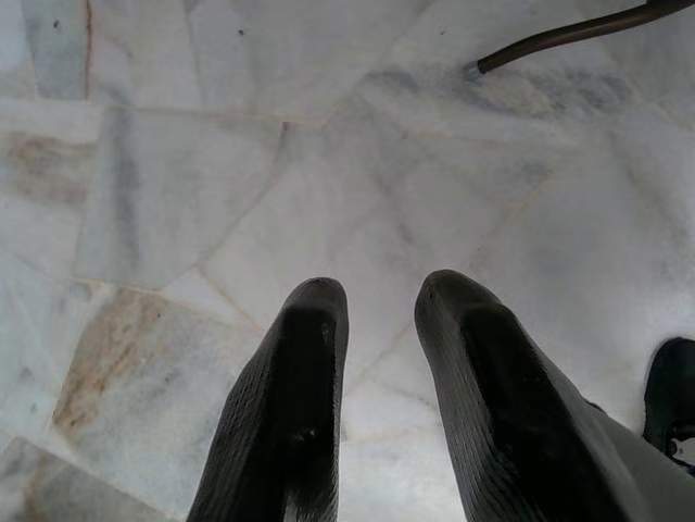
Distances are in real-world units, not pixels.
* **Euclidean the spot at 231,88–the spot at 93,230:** 14 inches
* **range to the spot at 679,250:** 24 inches
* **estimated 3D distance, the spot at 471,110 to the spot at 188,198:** 19 inches
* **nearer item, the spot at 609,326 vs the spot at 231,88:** the spot at 609,326
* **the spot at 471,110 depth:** 27 inches
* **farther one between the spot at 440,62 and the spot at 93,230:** the spot at 93,230
